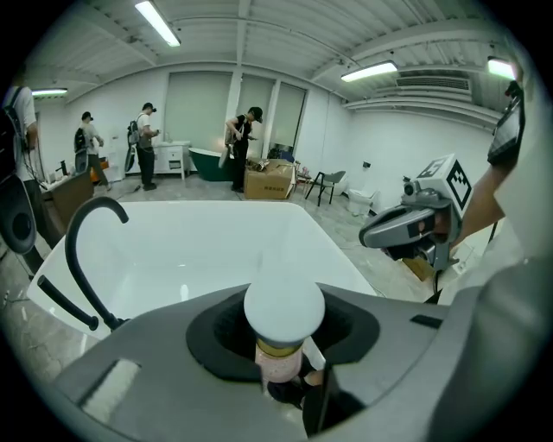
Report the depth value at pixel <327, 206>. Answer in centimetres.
254.3 centimetres
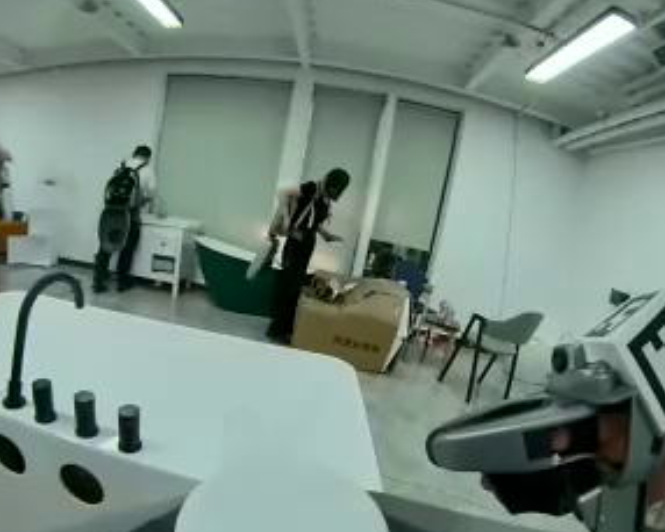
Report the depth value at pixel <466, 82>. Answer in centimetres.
356.5 centimetres
